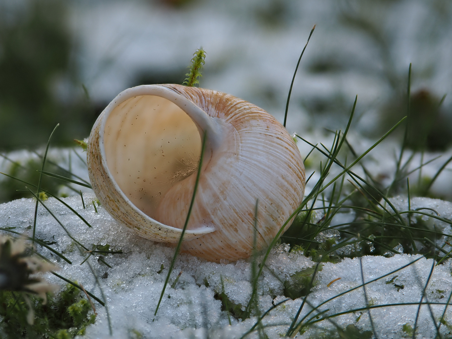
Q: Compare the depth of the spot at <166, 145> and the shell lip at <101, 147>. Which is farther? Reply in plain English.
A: The spot at <166, 145> is the farther one.
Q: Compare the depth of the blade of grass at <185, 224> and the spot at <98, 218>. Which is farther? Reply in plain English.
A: The spot at <98, 218> is the farther one.
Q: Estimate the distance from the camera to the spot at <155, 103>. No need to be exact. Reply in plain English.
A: It's about 4 inches away.
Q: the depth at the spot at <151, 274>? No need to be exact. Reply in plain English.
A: Its depth is about 4 inches.
